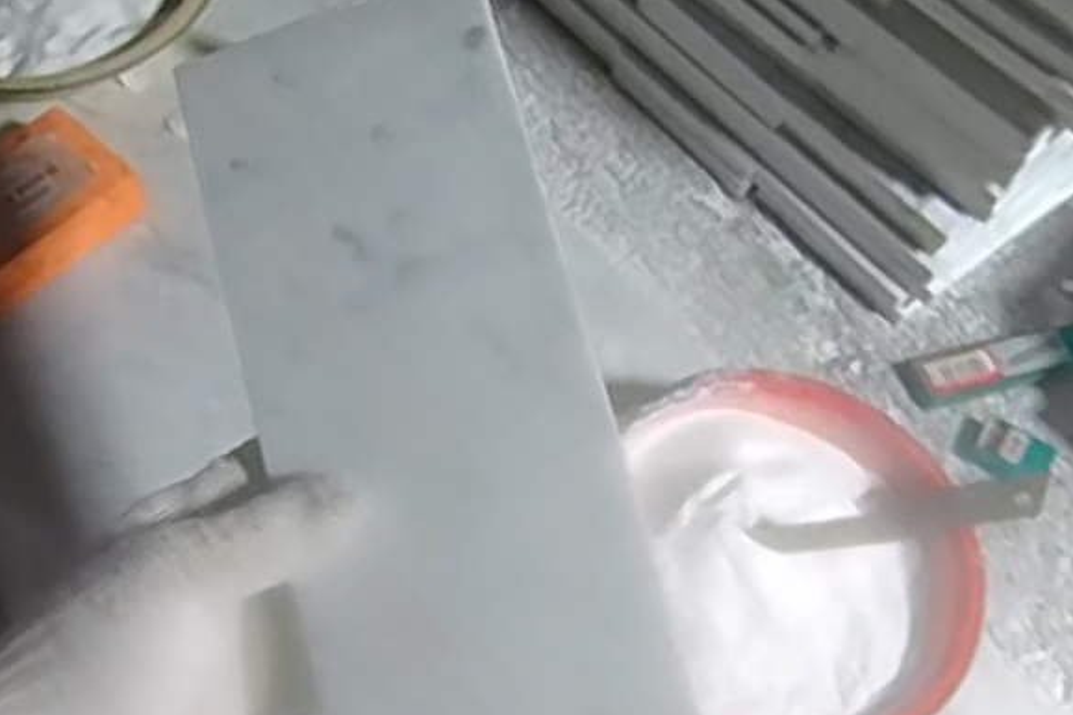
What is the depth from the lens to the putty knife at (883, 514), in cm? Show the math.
Edge pixels: (749, 539), (1050, 482)
Physical size across the view ≈ 12.4 cm
Size in the image = sqrt((1050 - 749)^2 + (539 - 482)^2) = 306 px
Focal length ≈ 1250 px
Distance = focal length * physical size / size in the image = 1250 * 12.4 / 306 = 50.7 cm
